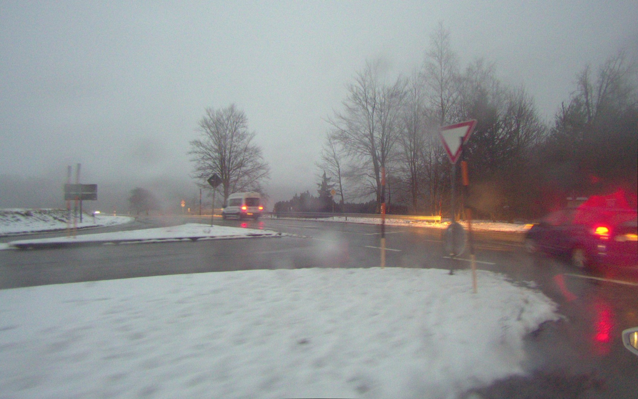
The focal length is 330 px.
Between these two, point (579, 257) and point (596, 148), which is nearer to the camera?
point (579, 257)

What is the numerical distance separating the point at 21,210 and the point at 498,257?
92.9ft

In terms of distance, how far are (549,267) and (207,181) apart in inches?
600

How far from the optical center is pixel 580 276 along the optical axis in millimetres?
6821

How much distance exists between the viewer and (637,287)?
6145mm

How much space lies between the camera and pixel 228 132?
163 ft

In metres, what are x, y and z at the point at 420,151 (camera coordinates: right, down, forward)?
(1.93, -0.96, 6.40)

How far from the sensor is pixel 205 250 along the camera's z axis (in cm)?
888

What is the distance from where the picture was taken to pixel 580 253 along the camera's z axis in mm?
7533

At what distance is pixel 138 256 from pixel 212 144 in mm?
39280

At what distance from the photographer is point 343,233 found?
49.3 ft

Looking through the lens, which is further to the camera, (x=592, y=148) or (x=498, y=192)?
(x=592, y=148)

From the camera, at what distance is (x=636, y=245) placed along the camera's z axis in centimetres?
685

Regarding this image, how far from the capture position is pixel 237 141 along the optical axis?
4821 centimetres

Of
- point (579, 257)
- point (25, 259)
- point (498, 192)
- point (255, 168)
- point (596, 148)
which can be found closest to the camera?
point (25, 259)

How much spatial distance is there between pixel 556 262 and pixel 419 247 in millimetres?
3751

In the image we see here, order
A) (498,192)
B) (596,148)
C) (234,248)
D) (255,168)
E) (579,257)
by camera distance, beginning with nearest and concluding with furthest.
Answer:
(579,257), (234,248), (498,192), (596,148), (255,168)

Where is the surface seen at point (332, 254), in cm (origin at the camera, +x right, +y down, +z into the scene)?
(30, 141, 913)

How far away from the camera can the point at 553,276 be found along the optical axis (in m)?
6.78

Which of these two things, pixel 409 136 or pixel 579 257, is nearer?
pixel 409 136

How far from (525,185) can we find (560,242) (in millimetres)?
21939

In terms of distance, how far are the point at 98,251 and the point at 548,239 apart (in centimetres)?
1209

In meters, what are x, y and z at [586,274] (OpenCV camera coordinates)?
(5.72, 1.50, 7.05)
